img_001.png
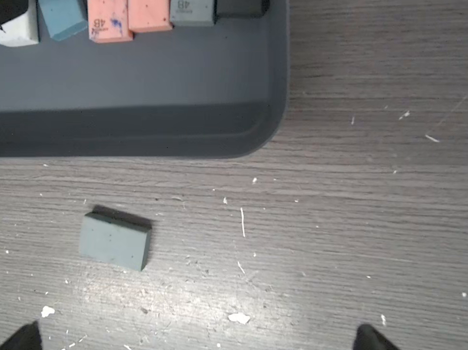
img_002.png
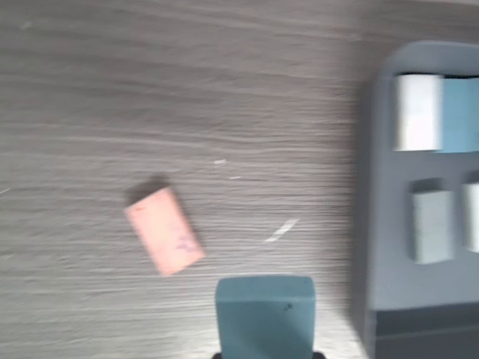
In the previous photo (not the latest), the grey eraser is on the left.
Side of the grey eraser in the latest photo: right.
